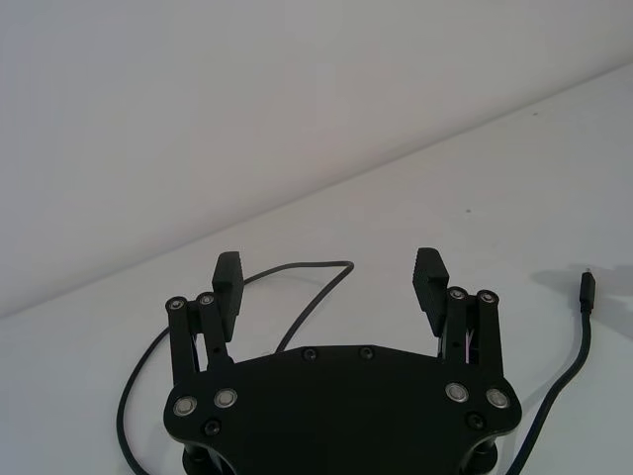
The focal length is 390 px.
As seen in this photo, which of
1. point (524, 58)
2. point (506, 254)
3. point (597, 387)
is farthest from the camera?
point (524, 58)

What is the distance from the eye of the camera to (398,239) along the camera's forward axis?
0.448 metres

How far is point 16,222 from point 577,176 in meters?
0.633

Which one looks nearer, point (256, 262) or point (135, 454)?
point (135, 454)

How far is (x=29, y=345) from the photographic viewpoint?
1.414 feet

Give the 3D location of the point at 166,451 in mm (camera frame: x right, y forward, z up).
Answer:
(-119, 308, -170)

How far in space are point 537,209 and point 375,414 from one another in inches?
15.72

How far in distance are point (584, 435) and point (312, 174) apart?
42.3cm

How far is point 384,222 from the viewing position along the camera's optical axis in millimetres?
482

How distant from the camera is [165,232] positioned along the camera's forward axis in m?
0.492

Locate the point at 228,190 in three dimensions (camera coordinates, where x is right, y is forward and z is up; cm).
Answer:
(-11.4, 51.2, 6.4)

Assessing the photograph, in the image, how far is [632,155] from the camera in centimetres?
46.7

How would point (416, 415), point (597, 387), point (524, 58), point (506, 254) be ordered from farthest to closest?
point (524, 58)
point (506, 254)
point (597, 387)
point (416, 415)

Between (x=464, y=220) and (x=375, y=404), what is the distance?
37.6 cm

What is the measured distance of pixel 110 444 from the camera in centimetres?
32.5

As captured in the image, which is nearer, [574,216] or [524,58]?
[574,216]

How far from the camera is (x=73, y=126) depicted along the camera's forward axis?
407 millimetres

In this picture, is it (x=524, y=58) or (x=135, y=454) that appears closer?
(x=135, y=454)

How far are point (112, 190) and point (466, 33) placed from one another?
516 millimetres

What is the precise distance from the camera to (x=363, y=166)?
0.601 m

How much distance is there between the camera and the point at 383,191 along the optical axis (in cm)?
53.7

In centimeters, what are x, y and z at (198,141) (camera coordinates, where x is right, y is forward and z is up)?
(-14.2, 47.2, 11.9)

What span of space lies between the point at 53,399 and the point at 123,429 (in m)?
0.103
